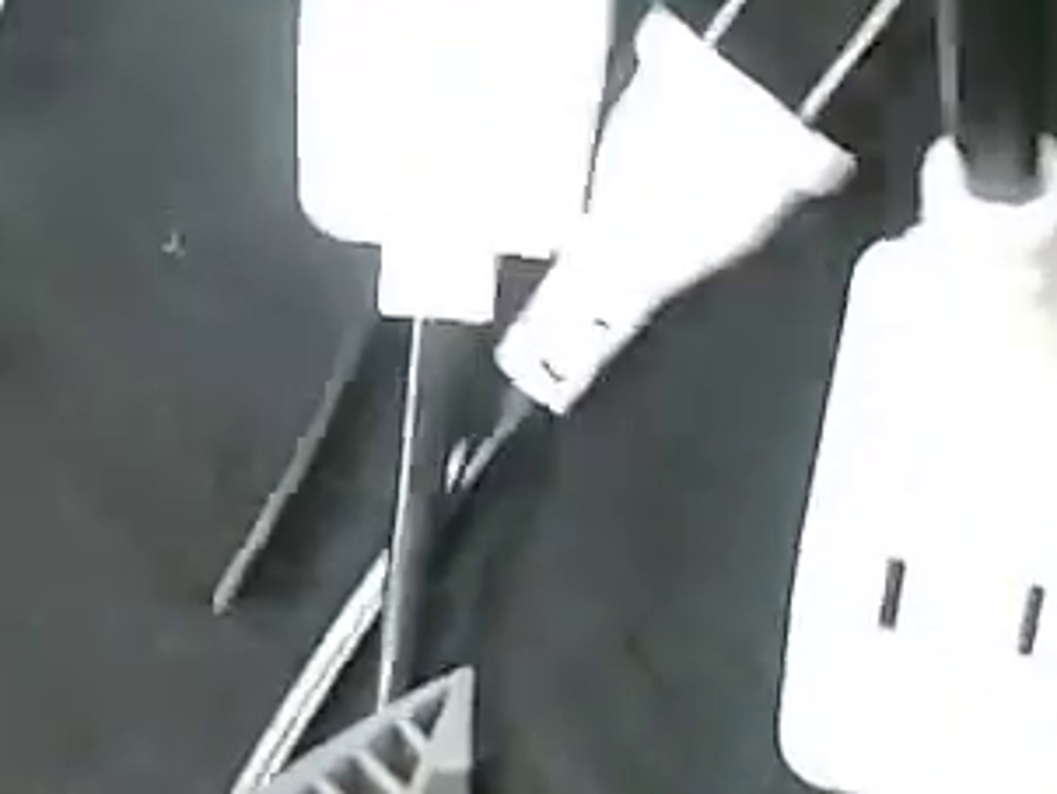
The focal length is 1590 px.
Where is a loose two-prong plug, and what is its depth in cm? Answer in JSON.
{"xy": [694, 180], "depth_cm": 15.9}
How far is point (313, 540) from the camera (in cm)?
18.0
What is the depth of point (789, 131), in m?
0.158
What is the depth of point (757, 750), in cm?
16.3
